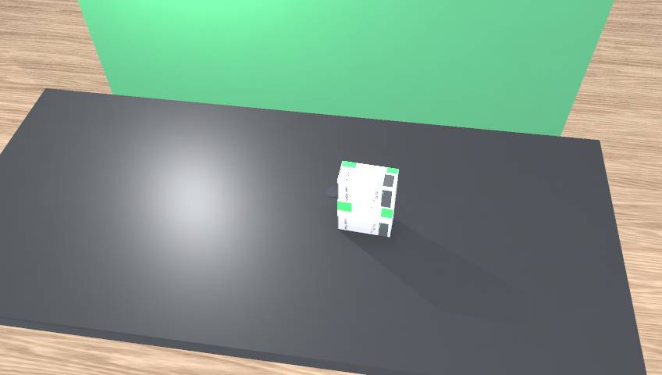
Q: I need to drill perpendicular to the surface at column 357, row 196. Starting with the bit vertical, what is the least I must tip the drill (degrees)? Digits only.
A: 90
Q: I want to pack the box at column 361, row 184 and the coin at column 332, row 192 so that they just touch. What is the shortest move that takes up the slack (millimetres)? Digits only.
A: 33
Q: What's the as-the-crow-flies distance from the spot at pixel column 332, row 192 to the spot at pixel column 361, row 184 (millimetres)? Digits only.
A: 160
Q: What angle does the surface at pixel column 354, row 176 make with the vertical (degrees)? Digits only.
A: 90
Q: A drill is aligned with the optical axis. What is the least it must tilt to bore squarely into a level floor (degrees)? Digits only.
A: 40
